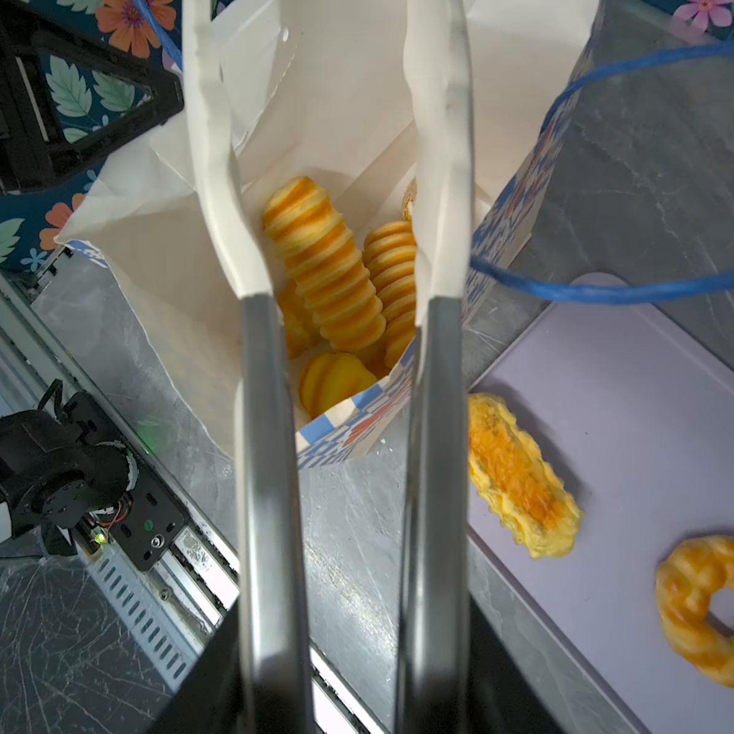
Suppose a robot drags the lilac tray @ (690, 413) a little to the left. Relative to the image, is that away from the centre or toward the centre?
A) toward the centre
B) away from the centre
A) toward the centre
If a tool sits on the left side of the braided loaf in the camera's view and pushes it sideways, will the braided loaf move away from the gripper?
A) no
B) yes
B) yes
